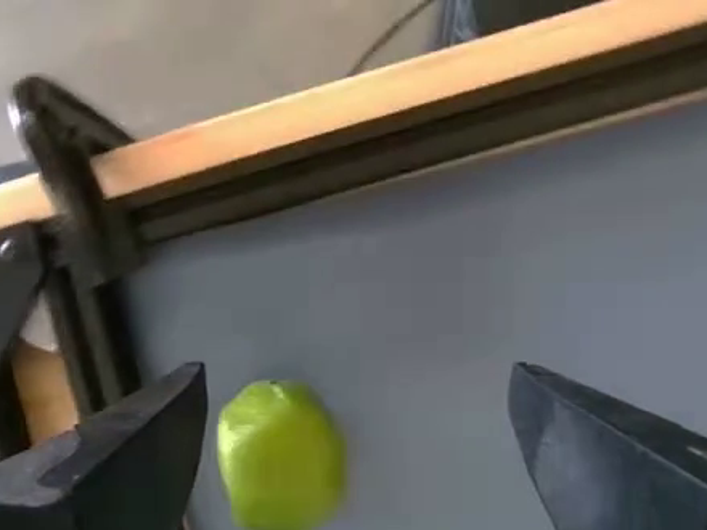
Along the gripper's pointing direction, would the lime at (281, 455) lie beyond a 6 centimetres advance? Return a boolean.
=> False
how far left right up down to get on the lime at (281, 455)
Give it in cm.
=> 2.1 centimetres to the left and 5.4 centimetres down should do it.
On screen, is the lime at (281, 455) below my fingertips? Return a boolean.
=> True.
